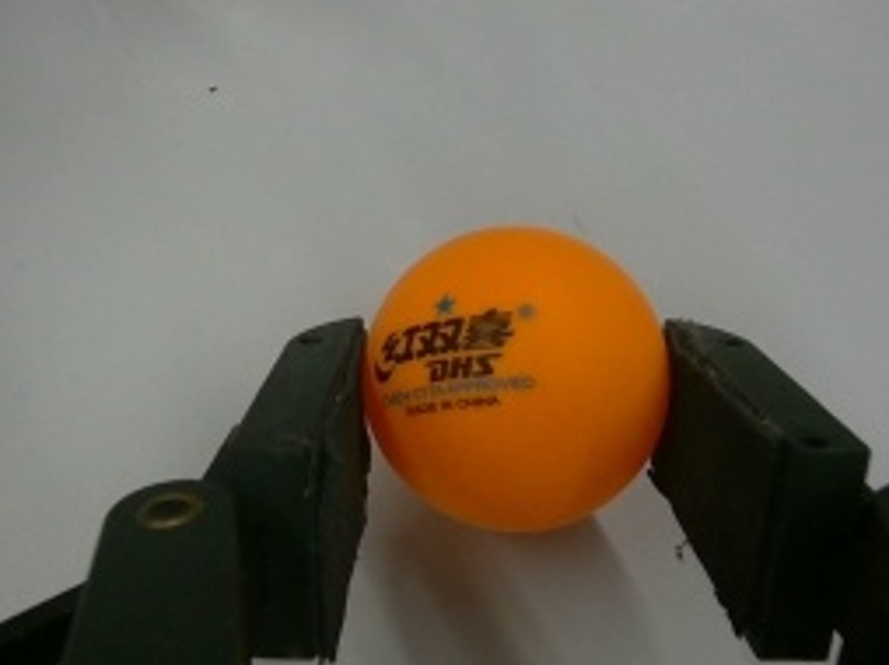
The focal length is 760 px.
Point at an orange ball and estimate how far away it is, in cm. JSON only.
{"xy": [516, 362], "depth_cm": 6.9}
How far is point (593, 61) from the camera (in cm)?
16.7
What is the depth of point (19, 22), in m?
0.162
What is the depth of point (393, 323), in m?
0.076
